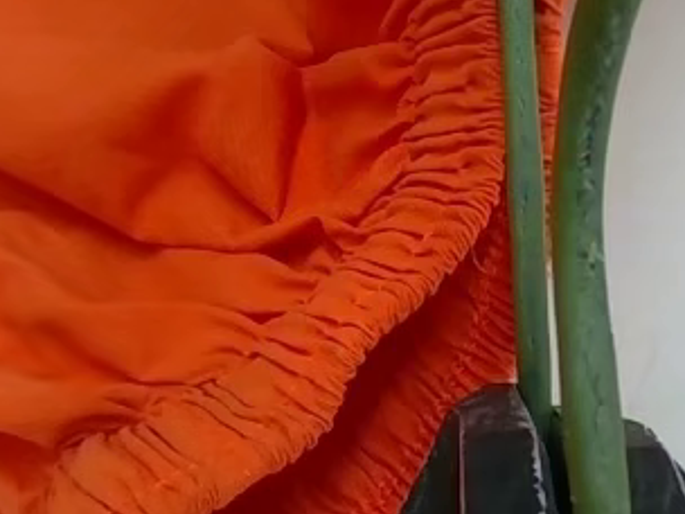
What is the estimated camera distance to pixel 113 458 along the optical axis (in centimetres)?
9.8

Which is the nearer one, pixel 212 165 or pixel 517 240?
pixel 517 240

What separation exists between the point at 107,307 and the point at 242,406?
29 millimetres

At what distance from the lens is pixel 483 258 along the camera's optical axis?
101 mm

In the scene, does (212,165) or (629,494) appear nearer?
(629,494)

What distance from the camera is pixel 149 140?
132 mm

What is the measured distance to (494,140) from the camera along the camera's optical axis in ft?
0.333

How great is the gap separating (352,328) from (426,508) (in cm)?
3.2

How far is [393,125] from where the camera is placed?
0.384ft

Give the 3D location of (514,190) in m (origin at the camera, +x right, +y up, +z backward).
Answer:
(0.016, 0.006, -0.085)

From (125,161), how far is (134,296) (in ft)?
0.069

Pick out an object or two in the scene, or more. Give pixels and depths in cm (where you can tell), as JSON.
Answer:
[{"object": "wire", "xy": [586, 282]}, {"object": "gathered waistband", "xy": [330, 370], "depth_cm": 9.7}]

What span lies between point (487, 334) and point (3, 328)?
0.061m

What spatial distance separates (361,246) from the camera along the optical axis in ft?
0.344

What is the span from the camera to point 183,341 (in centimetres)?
11.2

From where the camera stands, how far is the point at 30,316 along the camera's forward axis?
0.386ft

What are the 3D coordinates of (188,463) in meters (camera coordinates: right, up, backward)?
(-0.016, -0.022, -0.095)
